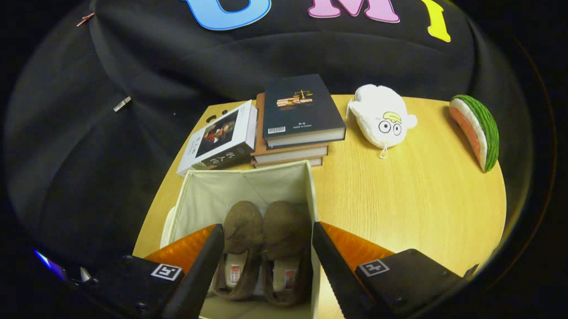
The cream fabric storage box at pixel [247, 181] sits 27.3 cm from the camera.
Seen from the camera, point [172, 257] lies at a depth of 8.2 cm.
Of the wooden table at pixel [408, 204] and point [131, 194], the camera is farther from point [131, 194].
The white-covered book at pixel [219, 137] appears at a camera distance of 43.8 cm.
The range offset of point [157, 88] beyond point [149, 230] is 24.4 cm.
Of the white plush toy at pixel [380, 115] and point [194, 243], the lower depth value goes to point [194, 243].
